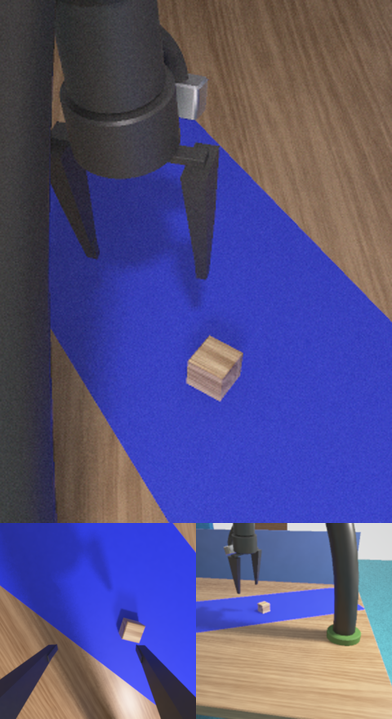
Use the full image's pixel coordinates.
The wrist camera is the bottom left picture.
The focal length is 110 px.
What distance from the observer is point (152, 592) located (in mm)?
182

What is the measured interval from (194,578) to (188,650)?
0.430 feet

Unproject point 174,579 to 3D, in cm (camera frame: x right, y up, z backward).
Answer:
(12.6, 6.7, -17.7)

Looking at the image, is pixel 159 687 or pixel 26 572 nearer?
pixel 159 687

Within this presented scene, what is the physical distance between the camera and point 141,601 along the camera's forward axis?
0.19 metres

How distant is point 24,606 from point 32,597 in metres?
0.02

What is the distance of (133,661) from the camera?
0.21 meters

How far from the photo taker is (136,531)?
0.533 ft

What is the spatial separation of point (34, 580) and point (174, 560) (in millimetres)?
224

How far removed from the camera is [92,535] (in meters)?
0.16

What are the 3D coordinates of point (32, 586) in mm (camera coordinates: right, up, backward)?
(-103, 55, -181)

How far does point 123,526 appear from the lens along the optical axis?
0.16 meters

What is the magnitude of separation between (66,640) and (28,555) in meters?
0.14

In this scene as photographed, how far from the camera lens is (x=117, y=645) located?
204 mm

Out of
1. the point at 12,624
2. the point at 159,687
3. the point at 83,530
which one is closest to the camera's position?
the point at 159,687

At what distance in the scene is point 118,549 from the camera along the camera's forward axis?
16.8 centimetres

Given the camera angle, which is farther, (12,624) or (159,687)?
(12,624)

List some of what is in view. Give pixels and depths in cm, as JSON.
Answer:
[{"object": "block", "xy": [131, 630], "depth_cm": 16.7}]
